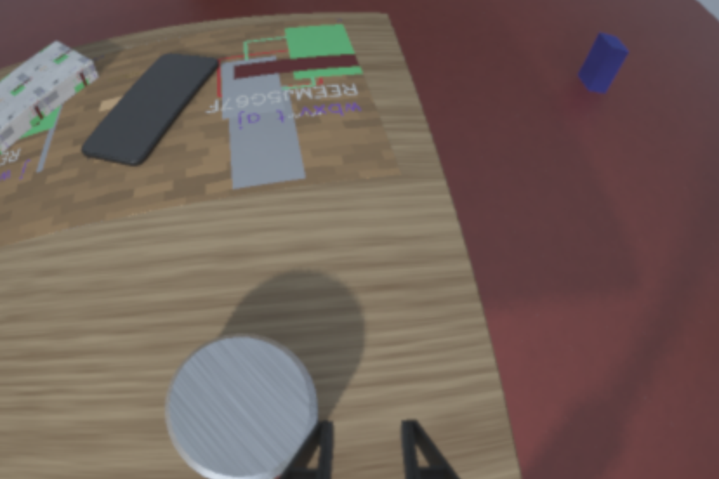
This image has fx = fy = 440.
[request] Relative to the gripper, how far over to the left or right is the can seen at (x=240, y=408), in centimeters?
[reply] left 6.6 cm
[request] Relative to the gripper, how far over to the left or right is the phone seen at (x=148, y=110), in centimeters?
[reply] left 20.0 cm
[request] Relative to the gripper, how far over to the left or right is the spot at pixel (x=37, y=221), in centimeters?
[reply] left 27.7 cm
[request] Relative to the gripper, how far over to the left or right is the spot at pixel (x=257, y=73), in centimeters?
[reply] left 10.6 cm
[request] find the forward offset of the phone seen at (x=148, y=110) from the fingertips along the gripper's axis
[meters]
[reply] 0.278 m
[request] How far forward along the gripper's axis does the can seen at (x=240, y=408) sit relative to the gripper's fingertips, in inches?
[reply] 2.7 in
